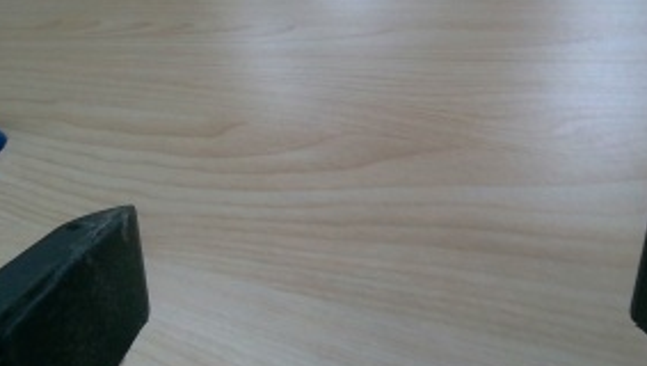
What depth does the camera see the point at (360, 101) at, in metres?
About 0.248 metres.
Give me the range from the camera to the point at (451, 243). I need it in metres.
It's roughly 0.175 metres from the lens.
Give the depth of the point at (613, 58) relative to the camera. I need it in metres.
0.232 metres from the camera.
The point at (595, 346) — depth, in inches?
I'd estimate 5.5 inches.
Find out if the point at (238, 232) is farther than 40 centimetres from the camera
No
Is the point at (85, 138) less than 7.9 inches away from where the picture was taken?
No
